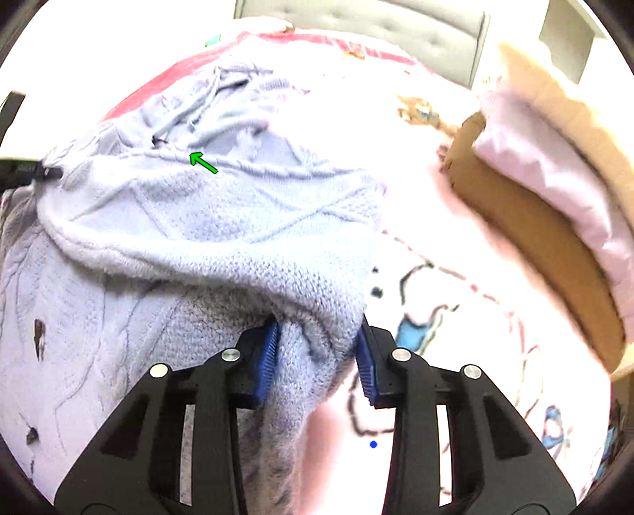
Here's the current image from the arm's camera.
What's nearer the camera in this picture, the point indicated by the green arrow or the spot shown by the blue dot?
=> the spot shown by the blue dot
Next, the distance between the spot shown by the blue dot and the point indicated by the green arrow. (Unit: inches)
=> 12.5 inches
